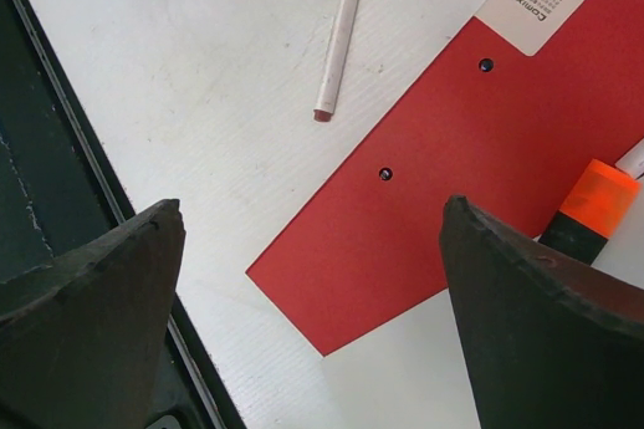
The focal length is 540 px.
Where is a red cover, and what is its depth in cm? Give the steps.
Pixel: (533, 92)
Endpoints: (435, 58), (565, 196)
Apparent size = √((565 − 435)² + (196 − 58)²) = 190 px
True size ≈ 10.5 cm
Distance from the camera = focal length × true size ÷ apparent size = 540 × 10.5 ÷ 190 = 29.8 cm
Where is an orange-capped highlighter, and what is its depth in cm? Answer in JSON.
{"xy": [598, 195], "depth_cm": 26.9}
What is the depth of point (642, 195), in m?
0.275
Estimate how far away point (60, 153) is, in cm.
44.9
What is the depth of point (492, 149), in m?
0.303
